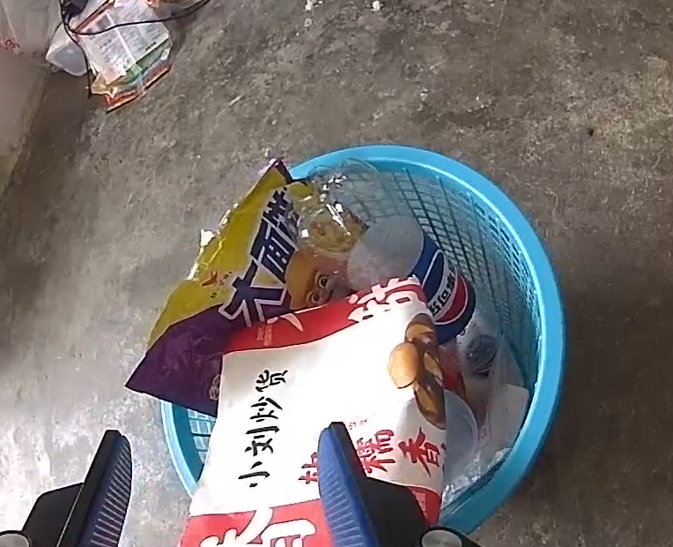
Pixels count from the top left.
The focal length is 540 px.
From the lens, the spot at [121, 160] is about 85.3cm away.
Along the camera's viewing axis, the spot at [303, 266] is 34.8cm out.
The spot at [65, 106] and the spot at [326, 338] are 103.4cm apart.
Along the camera's viewing axis, the spot at [65, 106] is 105.7cm out.
The z-distance from the camera to the spot at [609, 388] is 40.7cm.
Depth-wise, the spot at [565, 534] exceeds the spot at [326, 338] by 7.1cm.
The spot at [121, 160] lies at a distance from the spot at [303, 266] of about 63.6cm.
